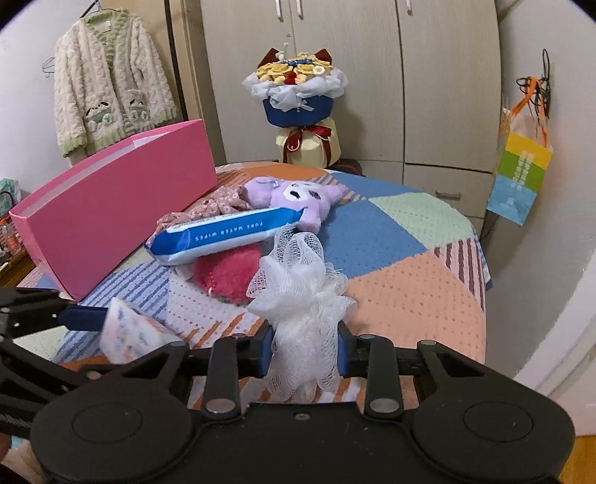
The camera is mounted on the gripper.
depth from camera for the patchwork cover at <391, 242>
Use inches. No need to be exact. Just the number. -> 10
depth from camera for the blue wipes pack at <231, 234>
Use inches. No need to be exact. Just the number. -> 8
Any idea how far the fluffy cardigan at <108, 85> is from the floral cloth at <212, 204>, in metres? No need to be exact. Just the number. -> 1.06
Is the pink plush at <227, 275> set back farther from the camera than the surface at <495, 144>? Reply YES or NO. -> NO
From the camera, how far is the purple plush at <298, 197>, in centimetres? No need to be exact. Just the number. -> 27
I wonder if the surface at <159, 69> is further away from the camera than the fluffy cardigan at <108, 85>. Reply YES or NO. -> YES
